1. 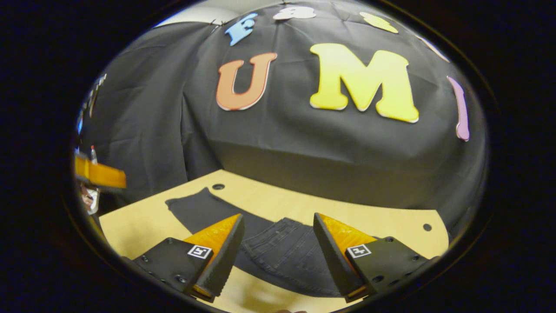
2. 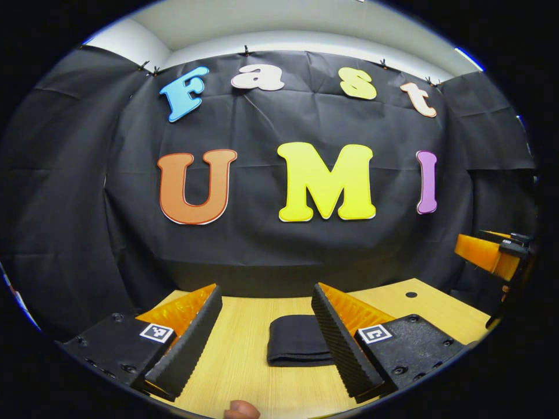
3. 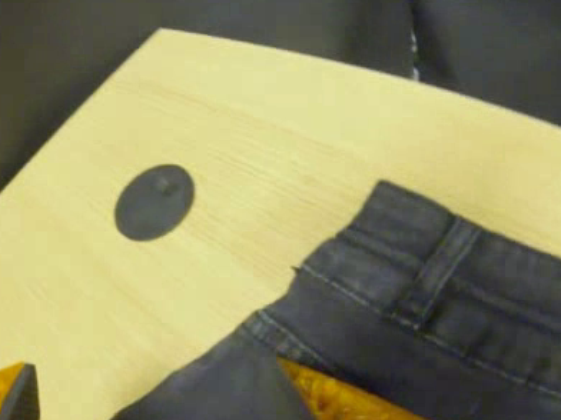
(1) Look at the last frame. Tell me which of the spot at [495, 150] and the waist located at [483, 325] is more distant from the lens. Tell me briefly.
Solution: The spot at [495, 150] is further.
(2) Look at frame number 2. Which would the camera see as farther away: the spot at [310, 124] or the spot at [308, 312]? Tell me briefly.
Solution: The farther one is the spot at [310, 124].
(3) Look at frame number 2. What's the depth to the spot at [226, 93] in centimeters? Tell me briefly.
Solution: I'd say 62.7cm.
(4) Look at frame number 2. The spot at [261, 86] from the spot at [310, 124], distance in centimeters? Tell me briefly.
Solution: Around 30.3cm.
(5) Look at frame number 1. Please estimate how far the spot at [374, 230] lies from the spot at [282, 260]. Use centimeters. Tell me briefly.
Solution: Roughly 30.1cm.
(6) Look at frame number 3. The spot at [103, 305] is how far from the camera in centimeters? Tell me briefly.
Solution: The camera is 25.0cm from the spot at [103, 305].
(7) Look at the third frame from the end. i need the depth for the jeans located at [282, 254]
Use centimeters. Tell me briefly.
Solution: Looks like 20.8cm.
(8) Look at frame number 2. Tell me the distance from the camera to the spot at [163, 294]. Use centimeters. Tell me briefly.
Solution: Around 63.2cm.
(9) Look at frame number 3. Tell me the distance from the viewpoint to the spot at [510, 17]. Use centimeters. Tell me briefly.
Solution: I'd estimate 61.1cm.
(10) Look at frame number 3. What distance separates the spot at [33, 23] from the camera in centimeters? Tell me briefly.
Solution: Maybe 29.3cm.
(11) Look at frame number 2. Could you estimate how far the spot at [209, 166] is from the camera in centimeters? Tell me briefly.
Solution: It's 62.2cm away.
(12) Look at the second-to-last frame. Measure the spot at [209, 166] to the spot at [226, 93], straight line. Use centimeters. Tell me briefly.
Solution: About 38.7cm apart.
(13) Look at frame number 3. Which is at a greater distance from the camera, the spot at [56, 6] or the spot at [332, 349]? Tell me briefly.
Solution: The spot at [56, 6].
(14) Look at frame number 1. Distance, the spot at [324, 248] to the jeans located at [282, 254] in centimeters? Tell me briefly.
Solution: My estimate is 17.0cm.
